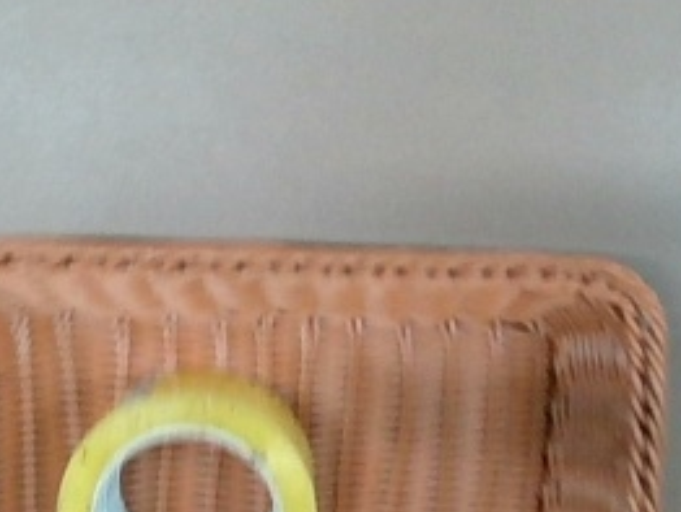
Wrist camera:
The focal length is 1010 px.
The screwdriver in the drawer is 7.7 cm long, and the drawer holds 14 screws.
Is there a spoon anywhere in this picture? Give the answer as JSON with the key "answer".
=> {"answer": "no"}
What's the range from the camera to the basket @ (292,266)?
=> 41.8 cm
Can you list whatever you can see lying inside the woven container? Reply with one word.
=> Tape
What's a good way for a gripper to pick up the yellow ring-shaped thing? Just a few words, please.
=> Pinch one side of the ring
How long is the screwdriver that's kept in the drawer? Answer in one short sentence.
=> The screwdriver is 7.7 cm long.
